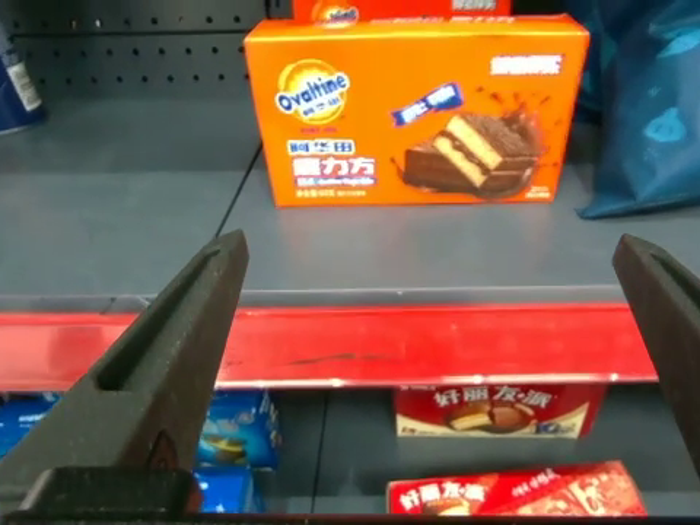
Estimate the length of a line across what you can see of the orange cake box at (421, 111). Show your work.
Physical span ≈ 17.6 cm
Edge pixels: (257, 114), (571, 109)
Span in pixels = √((571 - 257)² + (114 - 109)²) = 314 px
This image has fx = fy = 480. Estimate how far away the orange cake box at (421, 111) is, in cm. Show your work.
Depth = focal length × physical span / span in pixels = 480 × 17.6 / 314 = 26.9 cm
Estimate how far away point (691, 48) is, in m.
0.254
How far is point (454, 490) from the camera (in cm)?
46.8
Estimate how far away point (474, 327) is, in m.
0.236
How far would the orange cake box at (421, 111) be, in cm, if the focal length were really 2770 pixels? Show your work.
Depth = focal length × physical span / span in pixels = 2770 × 17.6 / 314 = 155.3 cm
